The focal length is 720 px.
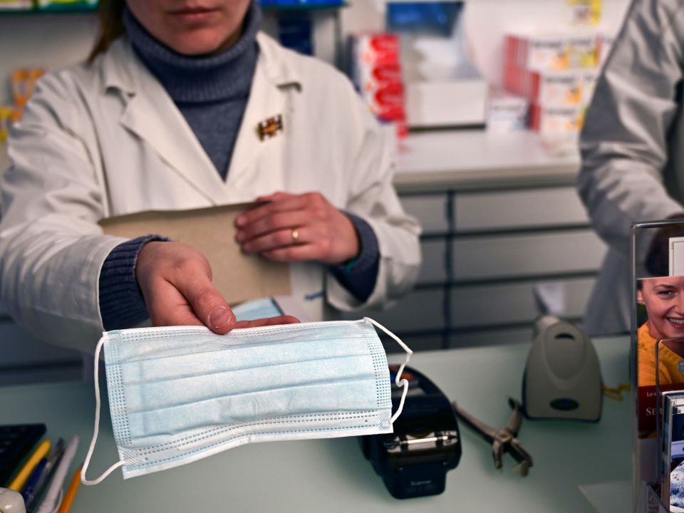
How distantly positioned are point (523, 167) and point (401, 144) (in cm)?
49

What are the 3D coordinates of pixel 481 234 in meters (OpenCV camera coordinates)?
(0.48, -0.08, 2.45)

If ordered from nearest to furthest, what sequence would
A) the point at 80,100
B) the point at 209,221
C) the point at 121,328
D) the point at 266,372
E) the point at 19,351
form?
the point at 266,372 → the point at 121,328 → the point at 209,221 → the point at 80,100 → the point at 19,351

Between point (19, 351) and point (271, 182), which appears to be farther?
point (19, 351)

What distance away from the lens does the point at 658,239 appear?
695mm

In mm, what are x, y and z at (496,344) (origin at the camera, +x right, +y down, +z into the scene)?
(591, 336, 2726)

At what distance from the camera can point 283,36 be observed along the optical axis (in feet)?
8.59

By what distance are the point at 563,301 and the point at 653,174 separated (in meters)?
1.26

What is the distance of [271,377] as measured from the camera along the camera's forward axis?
2.00 feet

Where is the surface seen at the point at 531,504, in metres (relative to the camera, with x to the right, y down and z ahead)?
(0.21, 0.28, 0.79)

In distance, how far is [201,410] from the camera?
0.61 m

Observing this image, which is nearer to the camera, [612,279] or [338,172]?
[338,172]

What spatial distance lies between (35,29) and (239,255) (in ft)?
6.94

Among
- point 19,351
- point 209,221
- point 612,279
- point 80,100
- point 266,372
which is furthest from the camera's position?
point 19,351

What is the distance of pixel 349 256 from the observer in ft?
3.90

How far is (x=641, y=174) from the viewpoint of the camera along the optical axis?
1348mm

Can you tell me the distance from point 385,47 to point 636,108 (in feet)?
4.33

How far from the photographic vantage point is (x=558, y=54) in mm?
2722

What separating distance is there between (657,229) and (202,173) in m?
0.78

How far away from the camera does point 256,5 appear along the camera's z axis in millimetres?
1252

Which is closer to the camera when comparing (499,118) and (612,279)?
(612,279)

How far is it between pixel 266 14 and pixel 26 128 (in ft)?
5.53

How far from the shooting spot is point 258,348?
614mm
